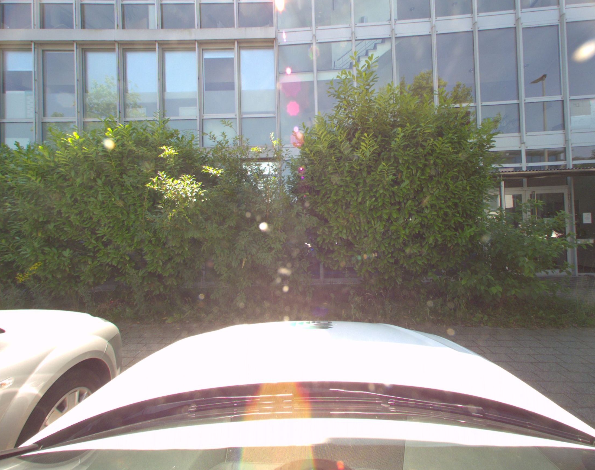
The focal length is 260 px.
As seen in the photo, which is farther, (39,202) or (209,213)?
(39,202)

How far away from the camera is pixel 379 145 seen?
3903 mm

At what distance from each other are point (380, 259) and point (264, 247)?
5.82ft

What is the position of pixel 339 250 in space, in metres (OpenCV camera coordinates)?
(0.66, 0.23, 4.10)

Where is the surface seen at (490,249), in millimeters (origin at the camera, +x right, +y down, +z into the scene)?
(2965, 220, 3928)

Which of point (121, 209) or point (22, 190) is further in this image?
point (22, 190)

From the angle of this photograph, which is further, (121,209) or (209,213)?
(121,209)

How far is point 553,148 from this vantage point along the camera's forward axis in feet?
24.4

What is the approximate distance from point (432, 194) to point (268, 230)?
2376mm

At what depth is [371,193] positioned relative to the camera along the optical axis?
3657 mm

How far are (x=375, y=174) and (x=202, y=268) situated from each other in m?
3.05

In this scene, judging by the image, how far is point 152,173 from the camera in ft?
13.4

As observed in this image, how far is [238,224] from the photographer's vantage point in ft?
13.0

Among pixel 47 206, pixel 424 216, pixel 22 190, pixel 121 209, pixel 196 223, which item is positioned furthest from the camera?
pixel 22 190

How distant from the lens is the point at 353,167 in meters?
3.72

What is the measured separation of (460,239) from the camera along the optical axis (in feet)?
12.1

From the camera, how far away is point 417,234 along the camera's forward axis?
4.16 meters

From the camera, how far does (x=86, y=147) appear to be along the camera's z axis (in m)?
3.95

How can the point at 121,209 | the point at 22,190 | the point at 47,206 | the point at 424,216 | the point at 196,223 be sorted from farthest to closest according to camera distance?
the point at 22,190 > the point at 47,206 > the point at 121,209 > the point at 424,216 > the point at 196,223

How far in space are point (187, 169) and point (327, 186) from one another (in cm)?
244

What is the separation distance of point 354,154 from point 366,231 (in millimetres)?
1148

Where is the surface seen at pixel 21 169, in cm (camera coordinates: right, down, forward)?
(-487, -116, 480)

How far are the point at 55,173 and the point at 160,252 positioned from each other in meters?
1.92
